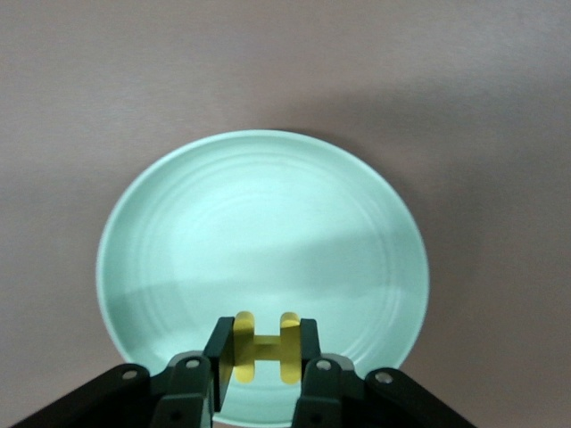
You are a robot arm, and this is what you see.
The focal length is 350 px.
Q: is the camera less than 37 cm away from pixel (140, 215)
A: yes
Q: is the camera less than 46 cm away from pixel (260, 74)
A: yes
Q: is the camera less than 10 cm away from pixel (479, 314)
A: no
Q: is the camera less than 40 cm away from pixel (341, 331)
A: yes
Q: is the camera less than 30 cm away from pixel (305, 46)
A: yes
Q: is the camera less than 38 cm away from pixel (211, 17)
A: yes
